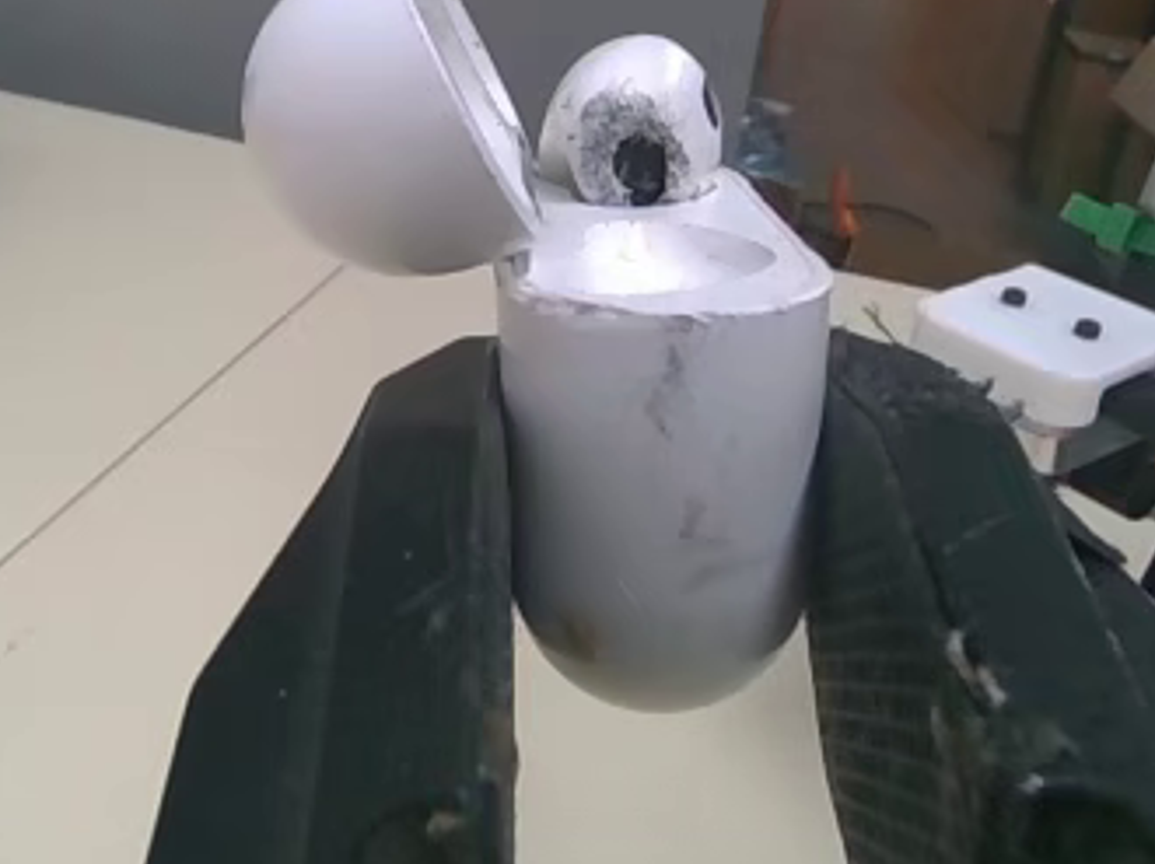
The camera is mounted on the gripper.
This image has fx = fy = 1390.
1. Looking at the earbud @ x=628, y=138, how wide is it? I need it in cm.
1.1 cm
